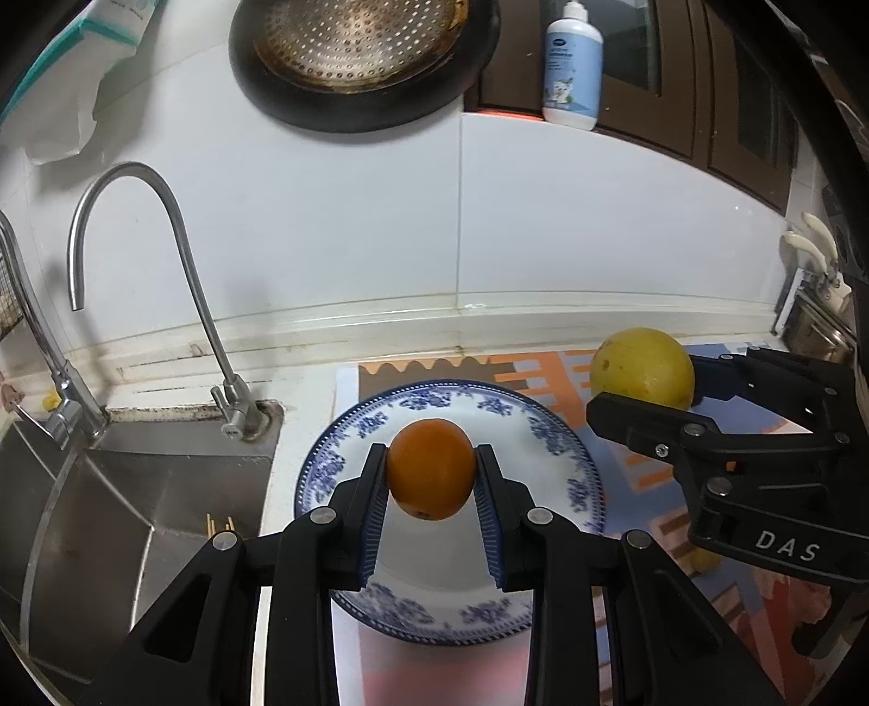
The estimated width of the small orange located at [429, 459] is 3.0 cm.
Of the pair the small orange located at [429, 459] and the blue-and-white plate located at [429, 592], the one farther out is the blue-and-white plate.
